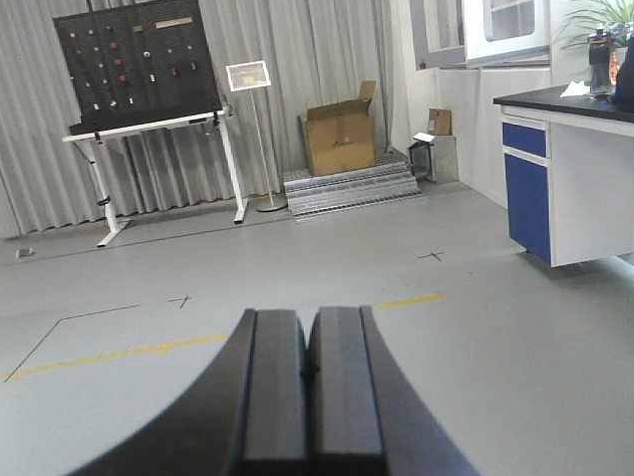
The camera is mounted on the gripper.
How much greater is the camera distance to the surface at [246, 227] than to the surface at [418, 346]? Tell me briefly.
My estimate is 1.73 m.
What's the distance to the surface at [67, 200] from the camera position? Tell me briefly.
It's 4.28 m away.
Estimate the distance from the camera to the surface at [132, 297]. Tell me briefly.
The surface at [132, 297] sits about 2.66 m away.
Of the surface at [142, 221] and the surface at [212, 308], which lies nearer to the camera? Tell me briefly.
Closer: the surface at [212, 308]
Is the gap between the camera and the surface at [401, 329] smaller than 1 m? Write 1 for yes and 0 for no.
0
What's the spatial distance between the surface at [67, 200] and the surface at [401, 329]? Tell me briefly.
Roughly 3.48 m in a straight line.
